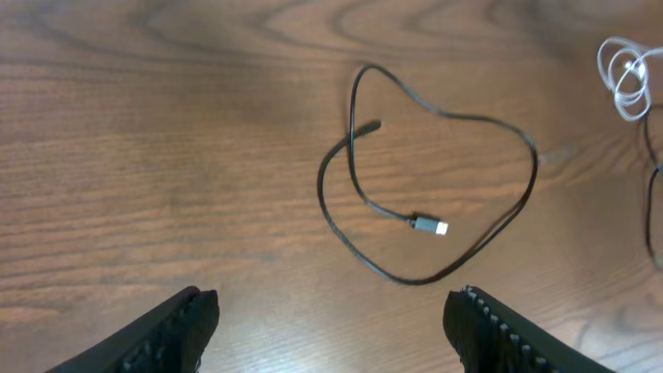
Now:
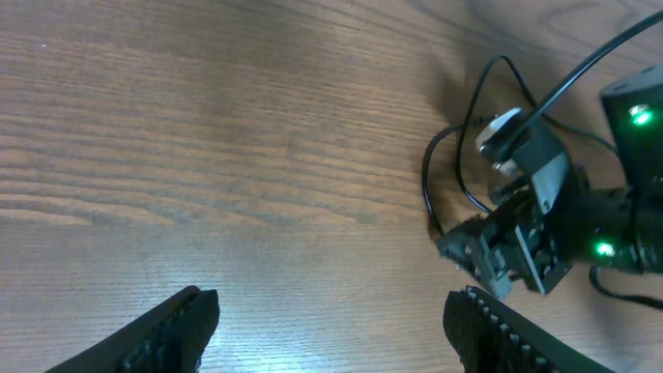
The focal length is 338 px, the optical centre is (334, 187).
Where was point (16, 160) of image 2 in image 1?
out of view
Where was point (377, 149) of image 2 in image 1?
[267, 184]
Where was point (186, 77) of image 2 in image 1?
[47, 159]
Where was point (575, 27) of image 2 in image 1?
[444, 24]
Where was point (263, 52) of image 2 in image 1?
[127, 117]
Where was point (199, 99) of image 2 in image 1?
[65, 179]
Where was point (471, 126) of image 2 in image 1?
[358, 138]
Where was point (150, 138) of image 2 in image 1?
[16, 229]
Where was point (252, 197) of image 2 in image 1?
[142, 262]
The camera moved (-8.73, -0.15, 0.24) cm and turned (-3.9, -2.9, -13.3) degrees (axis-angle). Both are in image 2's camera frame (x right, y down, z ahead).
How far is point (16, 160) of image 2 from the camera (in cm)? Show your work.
Same point in image 1: out of view, so can't triangulate
Estimated depth ≈ 24.7 cm
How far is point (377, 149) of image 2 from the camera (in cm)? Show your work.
Same point in image 1: (267, 184)
Lens distortion: small
Without the rotation = (267, 184) rotated by (3.9, 2.9, 13.3) degrees = (289, 148)
Shift in x = 289 − 377 = -88 px
Pixels from centre = 289 − 334 = -45 px
Depth = (focal length × move right − pixels from centre × move ahead) ÷ shift = (338 × (-8.73) − (-45) × 0.24) ÷ (-88) = (-2950.74 − (-10.8)) ÷ (-88) = -2939.94 ÷ (-88) = 33.4 cm
